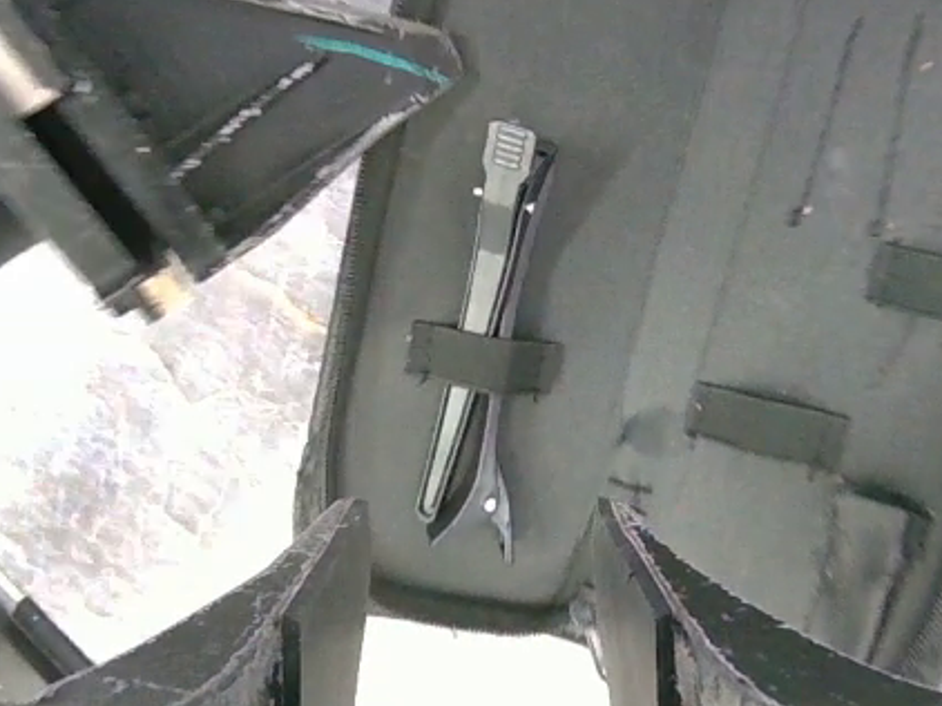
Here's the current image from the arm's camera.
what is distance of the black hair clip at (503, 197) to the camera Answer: 10.0 inches
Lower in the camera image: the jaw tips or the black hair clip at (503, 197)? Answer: the jaw tips
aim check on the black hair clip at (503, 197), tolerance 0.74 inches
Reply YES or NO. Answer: NO
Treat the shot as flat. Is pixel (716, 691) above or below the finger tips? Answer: below
